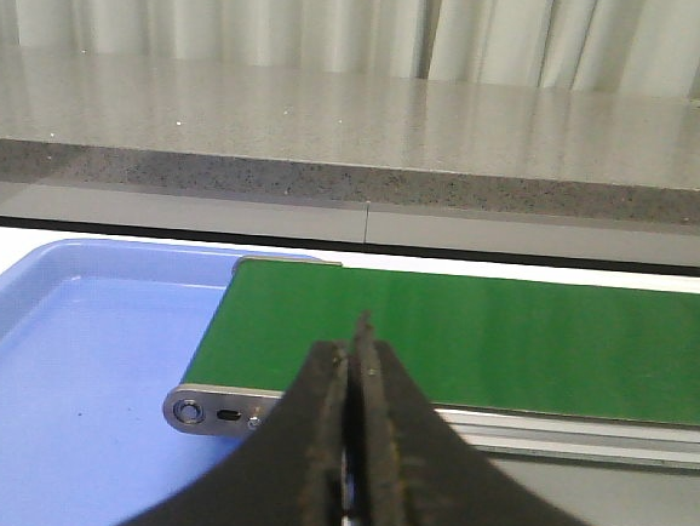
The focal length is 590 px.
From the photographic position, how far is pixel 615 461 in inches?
12.65

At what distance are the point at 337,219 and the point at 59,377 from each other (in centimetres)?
30.6

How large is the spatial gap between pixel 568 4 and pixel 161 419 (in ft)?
3.428

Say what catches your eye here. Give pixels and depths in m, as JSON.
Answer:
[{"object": "green belt", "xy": [486, 331], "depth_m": 0.370}, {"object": "blue tray", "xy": [61, 381], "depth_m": 0.397}]

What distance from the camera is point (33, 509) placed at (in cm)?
30.8

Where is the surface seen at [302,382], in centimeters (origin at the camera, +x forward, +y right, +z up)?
(9.9, -0.8, -2.0)

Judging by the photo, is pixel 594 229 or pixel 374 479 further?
pixel 594 229

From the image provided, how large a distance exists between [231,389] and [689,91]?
1173mm

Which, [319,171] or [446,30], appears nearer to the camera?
[319,171]

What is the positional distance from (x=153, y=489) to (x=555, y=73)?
42.21 inches

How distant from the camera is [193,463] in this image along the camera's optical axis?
342mm

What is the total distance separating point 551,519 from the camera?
0.211ft

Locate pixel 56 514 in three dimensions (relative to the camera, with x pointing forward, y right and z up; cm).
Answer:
(30.7, -14.8, -12.7)

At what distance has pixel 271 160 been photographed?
22.81 inches

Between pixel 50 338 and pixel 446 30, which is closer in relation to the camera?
pixel 50 338

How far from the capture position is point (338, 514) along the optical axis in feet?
0.248

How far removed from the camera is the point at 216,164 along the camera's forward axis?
582mm

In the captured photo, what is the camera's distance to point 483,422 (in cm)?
30.2
